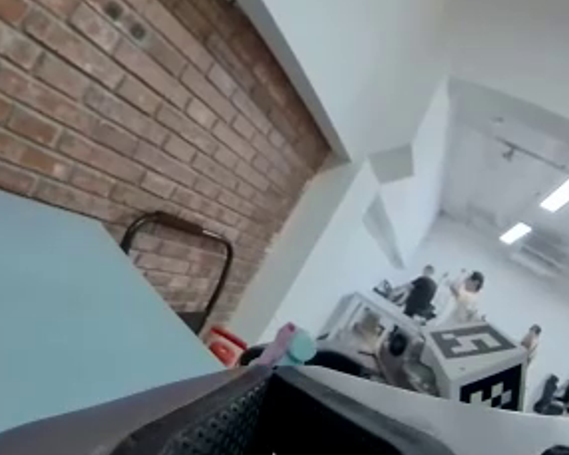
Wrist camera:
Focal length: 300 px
Point <261, 116> — depth? Use a full sentence.
The distance from the camera to point <261, 116> is 3.3ft.
Point <444, 38> — depth? Use a full sentence.
The distance from the camera to point <444, 38> is 4.8ft.
Point <48, 205> — depth? Use a full sentence.
The distance from the camera to point <48, 205> is 1.9ft.
